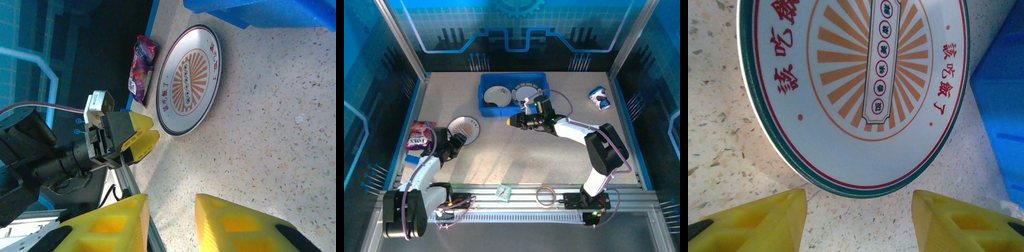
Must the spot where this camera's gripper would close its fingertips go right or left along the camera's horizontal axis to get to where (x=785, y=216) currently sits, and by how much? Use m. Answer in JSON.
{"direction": "left", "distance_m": 0.025}

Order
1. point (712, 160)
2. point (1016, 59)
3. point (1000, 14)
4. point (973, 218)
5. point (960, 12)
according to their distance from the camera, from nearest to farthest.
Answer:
point (973, 218), point (712, 160), point (960, 12), point (1016, 59), point (1000, 14)

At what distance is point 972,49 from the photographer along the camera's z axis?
217 mm

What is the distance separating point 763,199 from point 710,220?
0.057 ft

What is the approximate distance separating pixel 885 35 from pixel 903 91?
4.2 centimetres

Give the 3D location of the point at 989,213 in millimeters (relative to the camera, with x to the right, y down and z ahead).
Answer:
(45, 29, 67)

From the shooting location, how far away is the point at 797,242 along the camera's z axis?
0.082 metres

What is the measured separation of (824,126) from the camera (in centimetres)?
11.6

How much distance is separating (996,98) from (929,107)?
0.099 metres

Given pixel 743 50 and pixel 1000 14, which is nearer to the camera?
pixel 743 50

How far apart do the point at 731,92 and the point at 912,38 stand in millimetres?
126

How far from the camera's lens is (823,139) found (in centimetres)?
11.4

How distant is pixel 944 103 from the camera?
18.0 centimetres

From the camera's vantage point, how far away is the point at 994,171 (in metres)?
0.322

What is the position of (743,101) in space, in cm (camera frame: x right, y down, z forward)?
(-5.3, -1.2, 9.7)

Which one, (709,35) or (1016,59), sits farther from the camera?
(1016,59)

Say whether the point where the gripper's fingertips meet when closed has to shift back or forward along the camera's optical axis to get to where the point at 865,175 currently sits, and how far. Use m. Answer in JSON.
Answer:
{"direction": "forward", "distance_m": 0.041}

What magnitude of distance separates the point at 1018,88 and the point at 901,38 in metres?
0.130

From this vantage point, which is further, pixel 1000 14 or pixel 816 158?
pixel 1000 14

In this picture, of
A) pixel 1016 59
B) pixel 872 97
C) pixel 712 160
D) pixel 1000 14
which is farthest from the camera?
pixel 1000 14

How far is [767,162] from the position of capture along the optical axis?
4.27 inches

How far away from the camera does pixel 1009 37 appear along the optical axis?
227 millimetres

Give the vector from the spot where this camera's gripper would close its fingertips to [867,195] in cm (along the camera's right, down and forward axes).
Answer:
(0.6, 1.0, 3.8)

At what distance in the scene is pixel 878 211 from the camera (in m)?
0.170

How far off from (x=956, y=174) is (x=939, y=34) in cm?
16.3

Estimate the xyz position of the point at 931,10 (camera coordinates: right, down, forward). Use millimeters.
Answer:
(58, -88, 155)

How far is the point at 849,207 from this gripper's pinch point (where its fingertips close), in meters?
0.062
